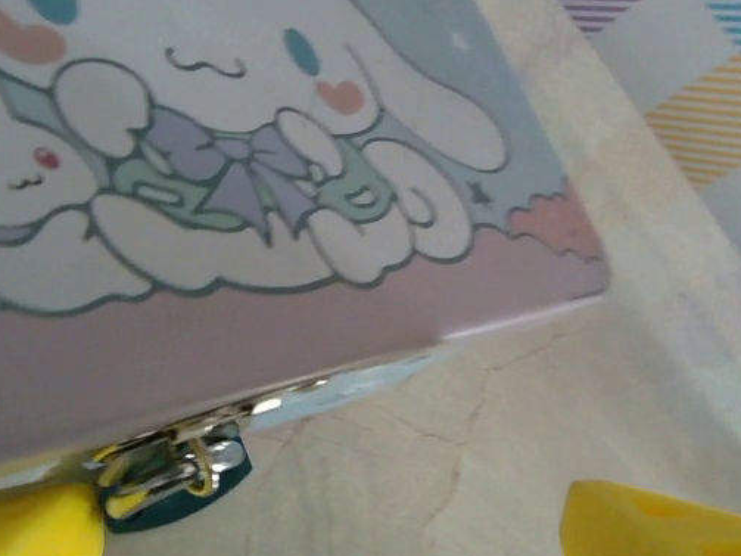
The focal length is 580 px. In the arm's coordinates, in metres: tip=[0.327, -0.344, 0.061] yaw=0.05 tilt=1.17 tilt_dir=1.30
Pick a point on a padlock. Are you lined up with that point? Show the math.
Padlock: pixel (167, 480)
Spot straight below the gripper: (213, 555)
Error right in the picture ≈ -0.027 m
Error up in the picture ≈ 0.001 m
Picture right, in the arm's axes = (cos(yaw), sin(yaw)) = (cos(0.05), sin(0.05)) = (0.999, 0.050)
Picture up, in the arm's axes = (-sin(yaw), cos(yaw)) = (-0.050, 0.999)
Move = error right × picture right + error up × picture up = -0.027 × (0.999, 0.050) + 0.001 × (-0.050, 0.999) = (-0.027, 0.000) m
New position = tip + move = (0.327, -0.344) + (-0.027, 0.000) = (0.300, -0.344) m
Distance to move = √((-0.027)² + 0.000²) = 0.027 m
Lined up (within 0.02 m)? 0.027 ≥ 0.02, so no
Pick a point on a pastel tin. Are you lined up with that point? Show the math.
Pastel tin: pixel (233, 161)
Spot straight below the gripper: (213, 555)
Error right in the picture ≈ -0.039 m (measured parallel to the ground, though from here the point appears right of the landing spot)
Error up in the picture ≈ 0.027 m
Picture right, in the arm's axes = (cos(yaw), sin(yaw)) = (cos(0.05), sin(0.05)) = (0.999, 0.050)
Picture up, in the arm's axes = (-sin(yaw), cos(yaw)) = (-0.050, 0.999)
Move = error right × picture right + error up × picture up = -0.039 × (0.999, 0.050) + 0.027 × (-0.050, 0.999) = (-0.040, 0.025) m
New position = tip + move = (0.327, -0.344) + (-0.040, 0.025) = (0.287, -0.319) m
Distance to move = √((-0.040)² + 0.025²) = 0.047 m
Lined up (within 0.02 m)? 0.047 ≥ 0.02, so no
